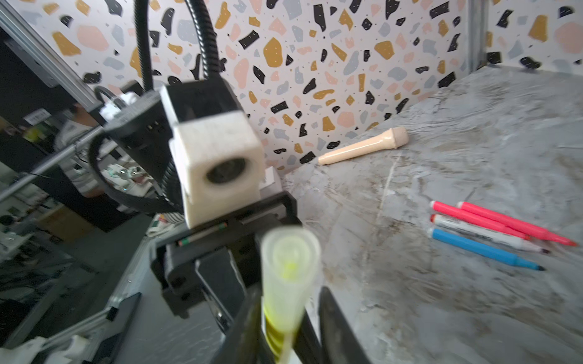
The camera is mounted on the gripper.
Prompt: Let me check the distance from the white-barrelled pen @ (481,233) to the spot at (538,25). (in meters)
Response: Approximately 0.52 m

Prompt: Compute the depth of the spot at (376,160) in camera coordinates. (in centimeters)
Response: Approximately 53 cm

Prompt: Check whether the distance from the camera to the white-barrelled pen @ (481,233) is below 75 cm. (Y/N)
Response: Y

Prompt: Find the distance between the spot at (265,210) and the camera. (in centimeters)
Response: Approximately 15 cm

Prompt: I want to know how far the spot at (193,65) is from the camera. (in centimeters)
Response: Approximately 56 cm

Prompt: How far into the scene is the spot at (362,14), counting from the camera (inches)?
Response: Approximately 22 in

